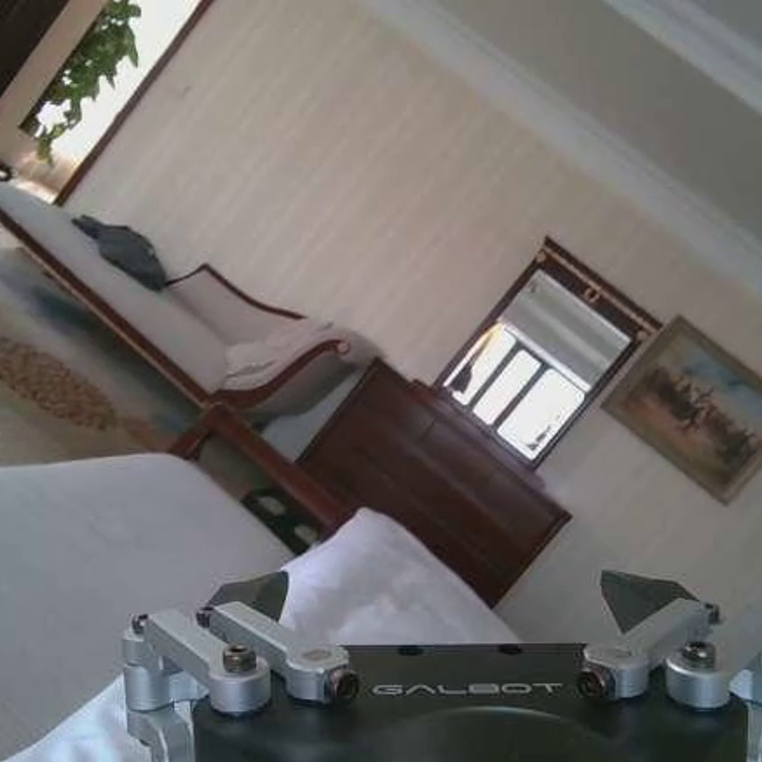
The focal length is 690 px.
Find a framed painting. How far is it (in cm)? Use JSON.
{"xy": [687, 396], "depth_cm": 349.3}
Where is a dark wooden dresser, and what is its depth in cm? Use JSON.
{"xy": [396, 452], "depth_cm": 323.6}
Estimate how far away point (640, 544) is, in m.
3.529
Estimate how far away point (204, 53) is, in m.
3.840
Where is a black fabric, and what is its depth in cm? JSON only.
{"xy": [124, 248], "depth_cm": 338.3}
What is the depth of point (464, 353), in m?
3.615
